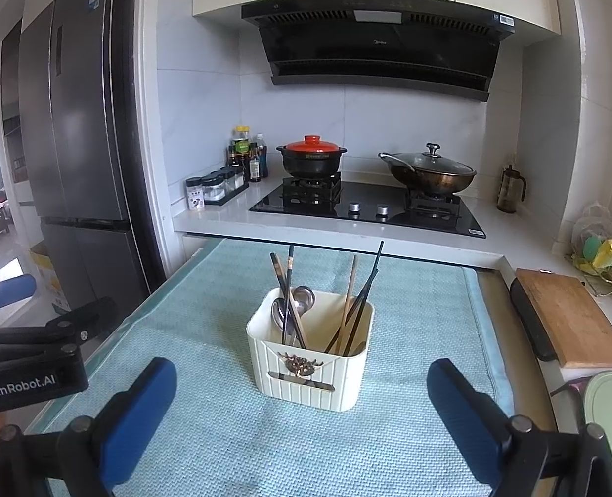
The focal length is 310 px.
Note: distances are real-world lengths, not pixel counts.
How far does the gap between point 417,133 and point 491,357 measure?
1000 millimetres

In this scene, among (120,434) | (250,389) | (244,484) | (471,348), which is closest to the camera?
(120,434)

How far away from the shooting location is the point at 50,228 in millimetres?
1161

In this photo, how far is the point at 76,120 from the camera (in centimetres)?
82.8

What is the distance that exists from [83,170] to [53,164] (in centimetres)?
27.6

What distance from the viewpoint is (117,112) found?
765mm

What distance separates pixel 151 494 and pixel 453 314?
2.155 feet

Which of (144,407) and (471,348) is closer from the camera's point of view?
(144,407)

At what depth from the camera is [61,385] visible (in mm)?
85

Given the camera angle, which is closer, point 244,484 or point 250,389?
point 244,484

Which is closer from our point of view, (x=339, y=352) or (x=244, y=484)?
(x=244, y=484)

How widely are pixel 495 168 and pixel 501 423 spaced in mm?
1383

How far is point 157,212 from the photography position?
0.897 metres

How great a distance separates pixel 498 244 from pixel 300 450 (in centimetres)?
78.1

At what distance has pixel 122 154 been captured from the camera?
2.727 ft

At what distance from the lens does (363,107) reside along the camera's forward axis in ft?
3.917

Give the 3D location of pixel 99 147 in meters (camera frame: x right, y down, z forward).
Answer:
(-0.726, -0.371, 0.850)

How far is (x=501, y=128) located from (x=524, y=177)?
0.243 metres

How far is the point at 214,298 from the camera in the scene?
661 millimetres

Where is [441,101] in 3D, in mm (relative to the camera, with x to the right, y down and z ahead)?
(571, -630, 1086)

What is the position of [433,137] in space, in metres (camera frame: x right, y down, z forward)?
(0.548, -0.487, 1.166)

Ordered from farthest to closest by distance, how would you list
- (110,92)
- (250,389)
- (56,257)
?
(56,257)
(110,92)
(250,389)

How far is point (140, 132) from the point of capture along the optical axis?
775mm
